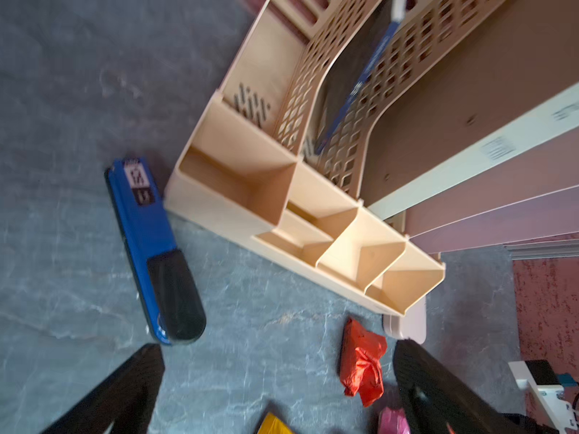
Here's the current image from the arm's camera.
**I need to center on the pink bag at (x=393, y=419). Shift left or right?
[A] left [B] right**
[B]

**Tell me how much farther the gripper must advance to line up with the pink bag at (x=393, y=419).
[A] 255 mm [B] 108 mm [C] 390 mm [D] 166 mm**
[B]

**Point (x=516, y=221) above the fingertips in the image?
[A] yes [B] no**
[A]

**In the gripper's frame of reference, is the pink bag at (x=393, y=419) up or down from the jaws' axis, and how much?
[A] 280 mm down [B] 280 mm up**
[A]

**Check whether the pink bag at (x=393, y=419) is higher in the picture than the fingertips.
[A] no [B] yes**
[A]

